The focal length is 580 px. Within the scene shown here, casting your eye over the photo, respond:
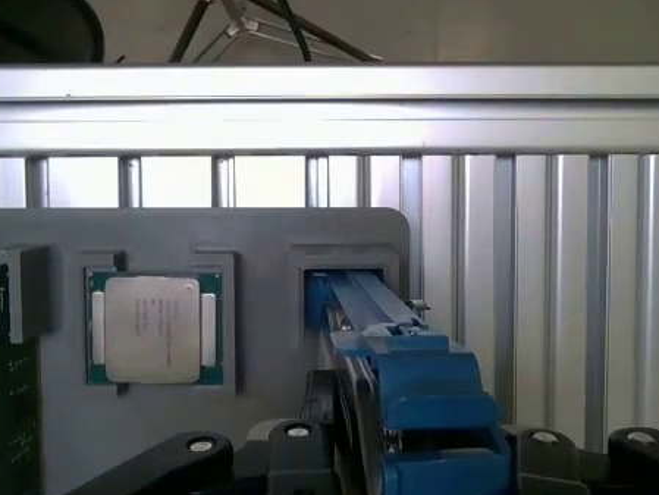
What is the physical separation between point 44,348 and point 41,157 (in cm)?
8.3

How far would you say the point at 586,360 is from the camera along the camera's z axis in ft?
0.86

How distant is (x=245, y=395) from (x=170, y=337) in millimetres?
39

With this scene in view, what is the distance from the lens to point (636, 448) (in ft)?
0.34

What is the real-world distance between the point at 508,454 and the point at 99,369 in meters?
0.18

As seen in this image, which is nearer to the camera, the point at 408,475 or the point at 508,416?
the point at 408,475

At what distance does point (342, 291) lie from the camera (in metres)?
0.20

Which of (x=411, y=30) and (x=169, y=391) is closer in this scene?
(x=169, y=391)

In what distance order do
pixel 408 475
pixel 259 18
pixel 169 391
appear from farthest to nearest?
pixel 259 18
pixel 169 391
pixel 408 475

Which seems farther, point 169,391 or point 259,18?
point 259,18

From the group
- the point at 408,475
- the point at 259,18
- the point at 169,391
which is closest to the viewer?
the point at 408,475

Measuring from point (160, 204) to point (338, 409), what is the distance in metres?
0.15

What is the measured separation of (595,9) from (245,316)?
1060mm

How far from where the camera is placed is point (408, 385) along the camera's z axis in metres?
0.11

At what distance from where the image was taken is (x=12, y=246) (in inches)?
9.33

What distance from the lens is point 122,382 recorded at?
0.24 m

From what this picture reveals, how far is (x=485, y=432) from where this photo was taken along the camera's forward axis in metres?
0.11

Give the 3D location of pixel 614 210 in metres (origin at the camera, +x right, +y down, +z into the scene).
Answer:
(0.128, -0.017, 0.259)

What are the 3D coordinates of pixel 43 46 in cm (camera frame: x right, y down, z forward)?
(-47.1, -33.1, 93.2)

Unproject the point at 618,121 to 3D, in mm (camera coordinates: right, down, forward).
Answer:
(132, -58, 261)

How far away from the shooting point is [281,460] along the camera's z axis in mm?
98

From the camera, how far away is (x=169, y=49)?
101.5cm

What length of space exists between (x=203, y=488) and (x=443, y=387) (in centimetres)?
4.6
